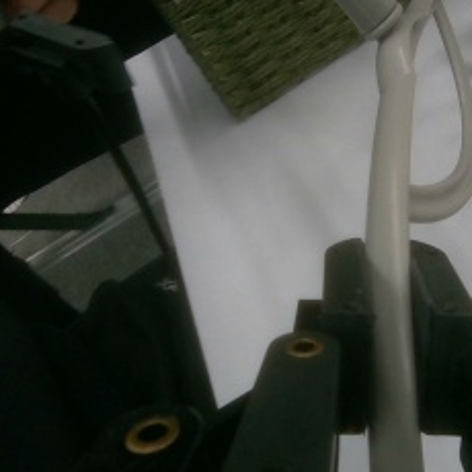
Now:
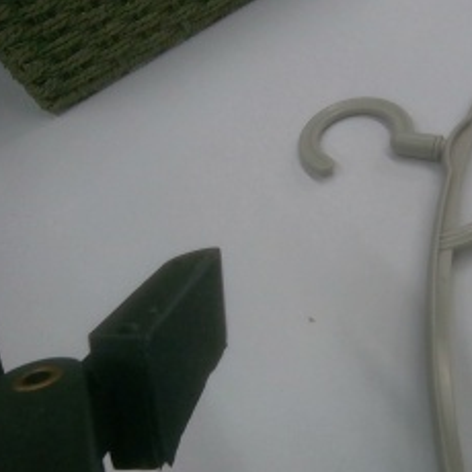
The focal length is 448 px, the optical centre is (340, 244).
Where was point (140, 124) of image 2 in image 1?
[315, 132]
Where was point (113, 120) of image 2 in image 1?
[291, 127]
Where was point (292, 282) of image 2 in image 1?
hidden
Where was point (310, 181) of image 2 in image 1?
out of view
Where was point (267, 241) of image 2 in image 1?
hidden
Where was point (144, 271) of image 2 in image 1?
[319, 279]
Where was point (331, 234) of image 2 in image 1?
out of view
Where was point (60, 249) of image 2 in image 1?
[246, 248]
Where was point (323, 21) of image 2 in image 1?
out of view
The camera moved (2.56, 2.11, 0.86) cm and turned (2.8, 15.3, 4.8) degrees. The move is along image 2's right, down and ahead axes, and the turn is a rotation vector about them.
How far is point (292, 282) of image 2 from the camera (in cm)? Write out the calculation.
Match in image 1: hidden, so can't triangulate
Estimated depth ≈ 21.2 cm
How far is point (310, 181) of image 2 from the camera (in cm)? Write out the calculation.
Match in image 1: out of view, so can't triangulate
Estimated depth ≈ 24.4 cm
